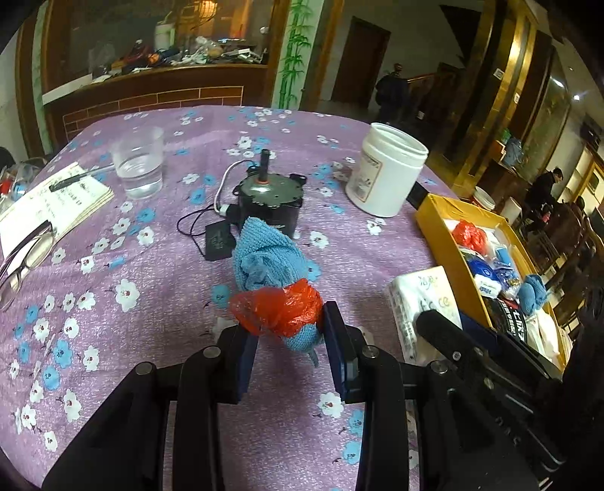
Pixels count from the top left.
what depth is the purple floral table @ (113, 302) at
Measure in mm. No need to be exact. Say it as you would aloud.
One hundred forty-eight millimetres
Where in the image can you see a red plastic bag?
(277, 309)
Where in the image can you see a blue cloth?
(264, 257)
